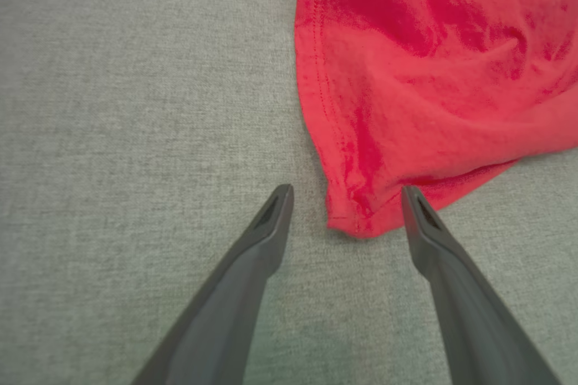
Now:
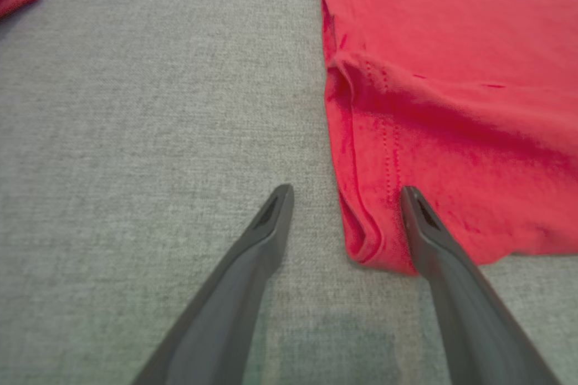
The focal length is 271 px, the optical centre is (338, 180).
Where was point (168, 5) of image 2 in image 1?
out of view
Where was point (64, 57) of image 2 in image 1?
[51, 5]
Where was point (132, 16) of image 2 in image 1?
out of view
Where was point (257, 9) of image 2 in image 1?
out of view
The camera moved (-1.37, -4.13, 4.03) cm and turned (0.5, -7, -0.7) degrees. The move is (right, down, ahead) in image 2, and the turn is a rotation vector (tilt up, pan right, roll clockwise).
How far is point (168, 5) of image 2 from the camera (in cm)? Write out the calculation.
In image 1: out of view, so can't triangulate
Estimated depth ≈ 14.4 cm
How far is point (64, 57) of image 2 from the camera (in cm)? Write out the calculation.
In image 1: (51, 5)
Lens distortion: too large to triangulate
Estimated depth ≈ 11.9 cm
